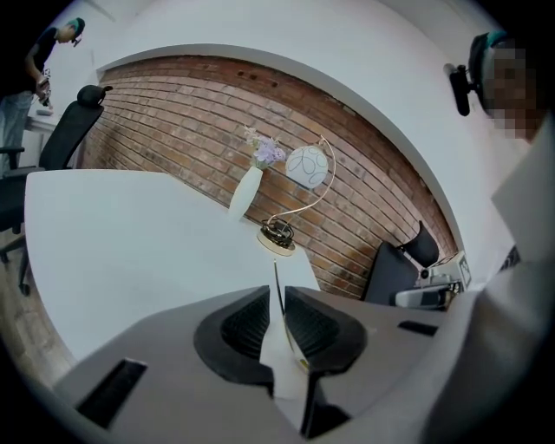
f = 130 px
> Which is the far one, the spot at x=218, y=227 or the spot at x=290, y=141?
the spot at x=290, y=141
> camera to the spot at x=331, y=202 distance pls
(in inches)
approximately 22.8 inches
> What's the distance to the spot at x=335, y=208 from the camera position? (in inches)
approximately 23.1 inches
> Which is nearer in depth, the spot at x=371, y=232 or the spot at x=303, y=183?
the spot at x=303, y=183
> The spot at x=316, y=199 is how far from the camera? (in inches)
approximately 22.7 inches
